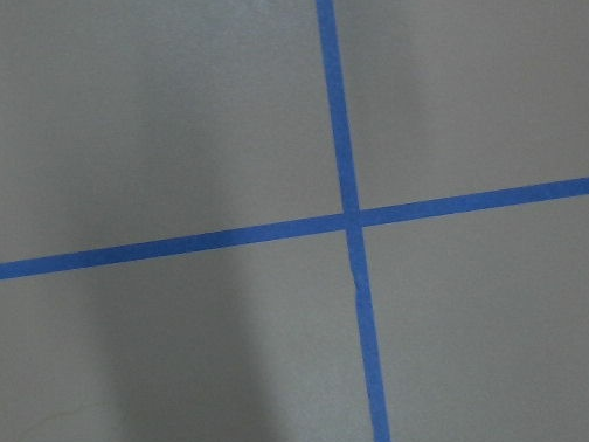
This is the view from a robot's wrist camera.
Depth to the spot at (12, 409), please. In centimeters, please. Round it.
Roughly 33 cm.

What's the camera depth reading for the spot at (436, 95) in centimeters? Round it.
That's 32 cm.

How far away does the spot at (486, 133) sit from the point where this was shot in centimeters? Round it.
Estimated at 32 cm.

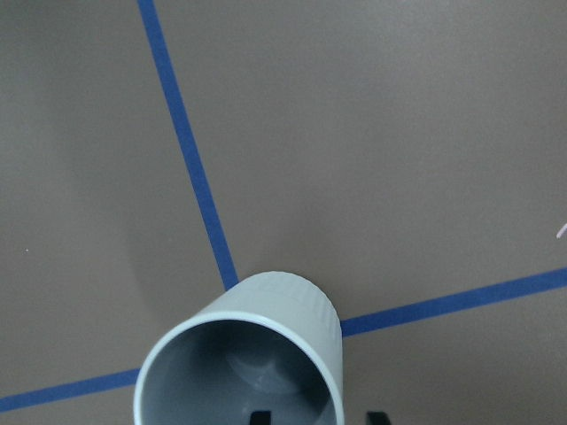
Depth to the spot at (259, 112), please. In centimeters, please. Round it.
Roughly 24 cm.

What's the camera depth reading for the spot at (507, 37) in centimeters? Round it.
That's 22 cm.

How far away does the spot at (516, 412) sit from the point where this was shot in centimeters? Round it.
Estimated at 23 cm.

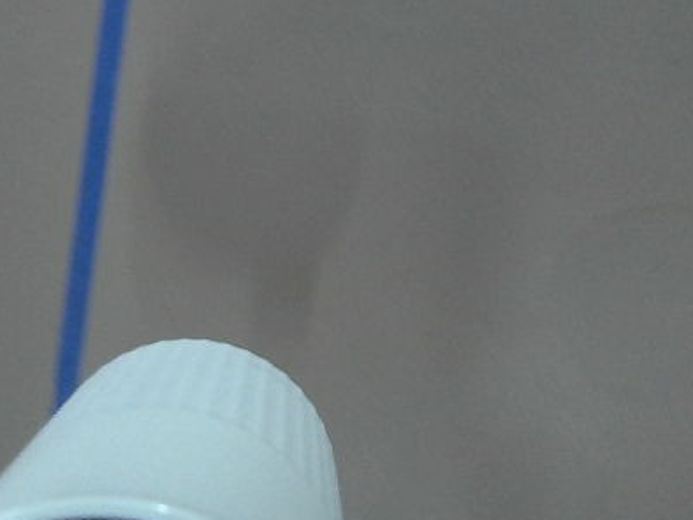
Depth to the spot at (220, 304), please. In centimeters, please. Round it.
Roughly 31 cm.

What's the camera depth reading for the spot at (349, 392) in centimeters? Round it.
That's 31 cm.

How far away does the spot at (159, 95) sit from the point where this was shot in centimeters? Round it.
Estimated at 30 cm.

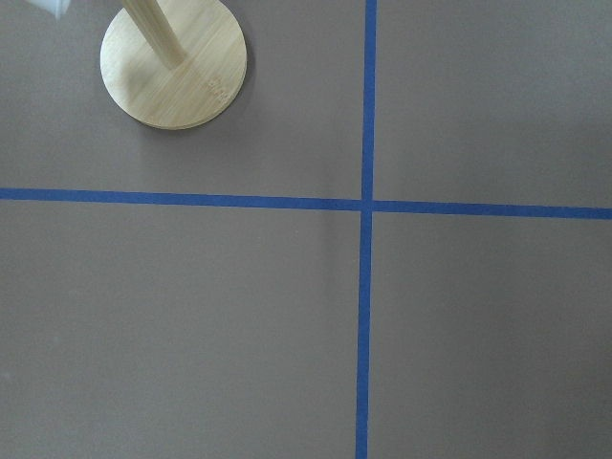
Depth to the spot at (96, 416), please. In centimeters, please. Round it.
Roughly 38 cm.

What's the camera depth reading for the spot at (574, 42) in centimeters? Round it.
That's 40 cm.

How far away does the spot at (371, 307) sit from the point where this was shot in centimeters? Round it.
Estimated at 38 cm.

